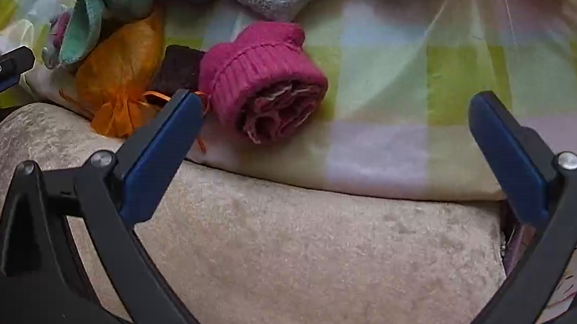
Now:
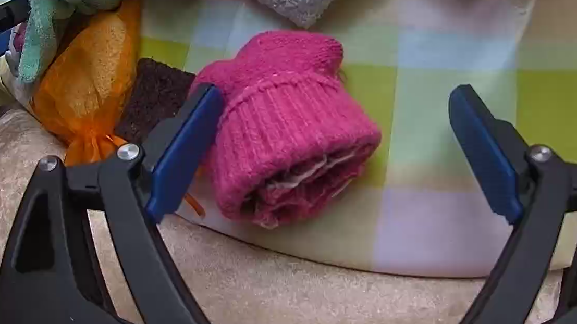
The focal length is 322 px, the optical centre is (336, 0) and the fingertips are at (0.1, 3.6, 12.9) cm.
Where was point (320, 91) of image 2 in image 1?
[288, 50]
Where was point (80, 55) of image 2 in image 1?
[118, 43]
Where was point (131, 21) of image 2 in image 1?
[157, 25]
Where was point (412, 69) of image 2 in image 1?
[354, 47]
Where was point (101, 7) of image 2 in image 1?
[135, 14]
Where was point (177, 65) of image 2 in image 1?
[195, 47]
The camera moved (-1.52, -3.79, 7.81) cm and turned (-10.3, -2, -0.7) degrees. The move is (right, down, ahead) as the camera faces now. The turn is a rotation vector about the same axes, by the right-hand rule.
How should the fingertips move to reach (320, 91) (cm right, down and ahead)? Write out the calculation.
Match in image 1: (288, 50)
Lens distortion: small
Without the rotation = (288, 50) rotated by (10.3, 2, 0.7) degrees = (300, -9)
Shift in y = -9 - 91 = -100 px
Pixels from centre = -9 - 0 = -9 px
Depth = (focal length * move down - pixels from centre * move ahead) / shift = (322 * (-3.79) - (-9) * 7.81) / (-100) = (-1220.38 - (-70.29)) / (-100) = -1150.09 / (-100) = 11.5 cm
Right of the camera = (x - centre x) * depth / focal length = (320 - 336) * 11.5 / 322 = -0.6 cm
Down from the camera = (y - centre y) * depth / focal length = (91 - 0) * 11.5 / 322 = 3.2 cm
Offset = (right, down, depth) - fingertips = (-0.6, 3.2, 11.5) - (0.1, 3.6, 12.9) = (-0.7, -0.4, -1.4) cm
Is that point where the fingertips would close? yes
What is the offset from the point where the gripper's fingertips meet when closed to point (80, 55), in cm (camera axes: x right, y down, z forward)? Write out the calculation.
Match in image 1: (118, 43)
Lens distortion: too large to triangulate
Estimated depth ≈ 13.6 cm
Right of the camera ≈ -14.3 cm
Down from the camera ≈ 3.1 cm
Offset = (right, down, depth) - fingertips = (-14.3, 3.1, 13.6) - (0.1, 3.6, 12.9) = (-14.4, -0.5, 0.7) cm
Is that point where the fingertips would close? no
